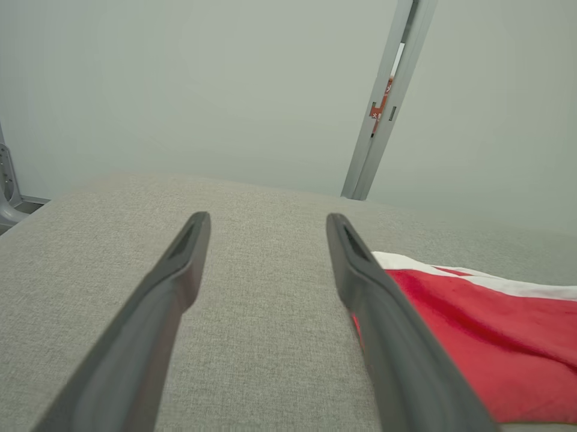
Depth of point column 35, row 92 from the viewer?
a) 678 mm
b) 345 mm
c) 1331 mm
a) 678 mm
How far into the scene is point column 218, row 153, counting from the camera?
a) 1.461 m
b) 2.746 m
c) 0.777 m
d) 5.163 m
c) 0.777 m
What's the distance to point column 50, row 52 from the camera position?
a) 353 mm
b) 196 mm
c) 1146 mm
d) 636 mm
d) 636 mm
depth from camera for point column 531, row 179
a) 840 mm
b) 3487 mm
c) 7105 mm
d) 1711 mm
a) 840 mm
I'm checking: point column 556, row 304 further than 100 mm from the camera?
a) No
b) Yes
b) Yes
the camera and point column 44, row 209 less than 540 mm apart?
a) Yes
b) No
a) Yes
